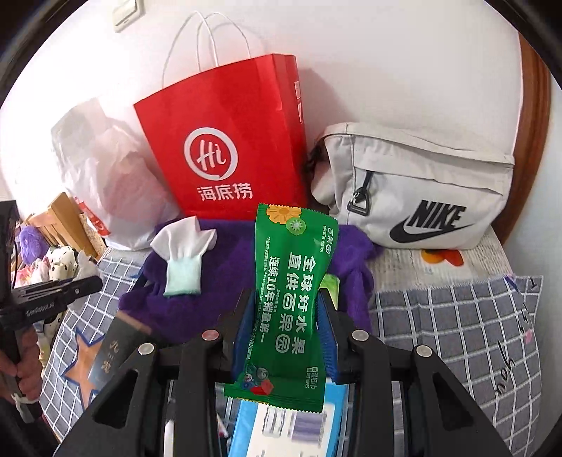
Of the two, the spot at pixel (x=367, y=274) and the spot at pixel (x=363, y=353), the one nearest the camera is the spot at pixel (x=363, y=353).
Of the two, the spot at pixel (x=406, y=165) and the spot at pixel (x=364, y=220), the one nearest the camera is the spot at pixel (x=406, y=165).
Of the two, the spot at pixel (x=244, y=232) and the spot at pixel (x=290, y=401), the one nearest the camera is the spot at pixel (x=290, y=401).
The spot at pixel (x=164, y=184) is at a depth of 38.7cm.
Going straight from the spot at pixel (x=363, y=353) to the spot at pixel (x=244, y=232) covers 30.3cm.
The direct distance between the spot at pixel (x=406, y=165) and the spot at pixel (x=364, y=220) works out to 9.8cm.
